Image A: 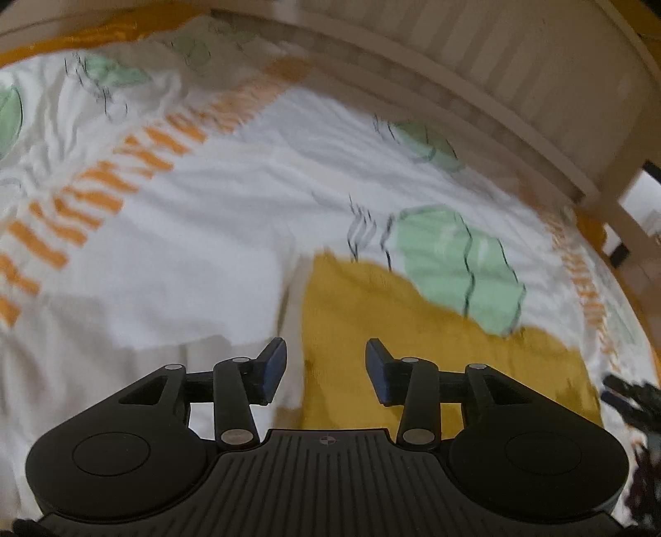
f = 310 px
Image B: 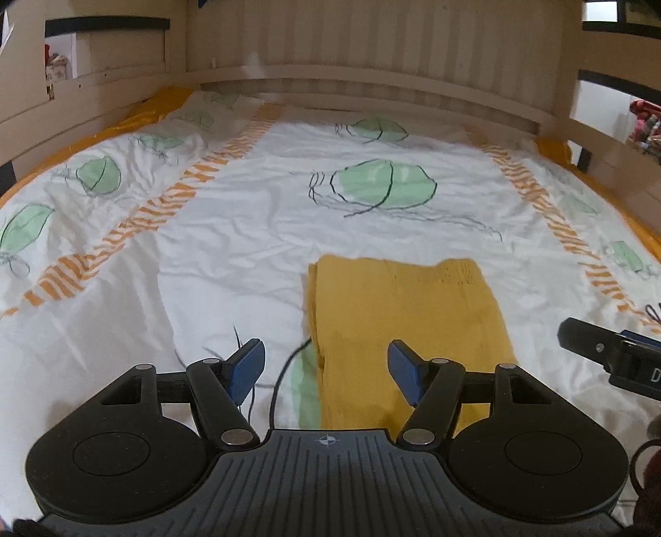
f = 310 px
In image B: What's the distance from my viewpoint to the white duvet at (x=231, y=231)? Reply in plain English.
It's roughly 0.456 m from the lens.
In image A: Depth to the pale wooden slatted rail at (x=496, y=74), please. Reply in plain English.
Depth: 0.807 m.
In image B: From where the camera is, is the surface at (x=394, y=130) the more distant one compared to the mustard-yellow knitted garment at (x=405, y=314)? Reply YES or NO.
YES
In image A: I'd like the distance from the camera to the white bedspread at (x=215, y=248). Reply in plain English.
It's about 0.243 m away.
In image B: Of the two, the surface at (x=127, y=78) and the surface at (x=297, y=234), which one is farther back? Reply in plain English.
The farther one is the surface at (x=127, y=78).
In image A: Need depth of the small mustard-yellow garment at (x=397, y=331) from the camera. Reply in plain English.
Estimated at 0.263 m.
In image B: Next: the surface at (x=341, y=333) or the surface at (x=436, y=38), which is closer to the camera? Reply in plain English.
Looks like the surface at (x=341, y=333).
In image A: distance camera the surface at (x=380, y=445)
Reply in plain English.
Estimated at 0.060 m.
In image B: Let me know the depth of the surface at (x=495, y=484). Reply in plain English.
It's roughly 0.042 m from the lens.
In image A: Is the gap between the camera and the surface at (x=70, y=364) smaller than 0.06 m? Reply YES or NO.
NO
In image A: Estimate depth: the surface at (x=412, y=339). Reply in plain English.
The depth is 0.262 m.
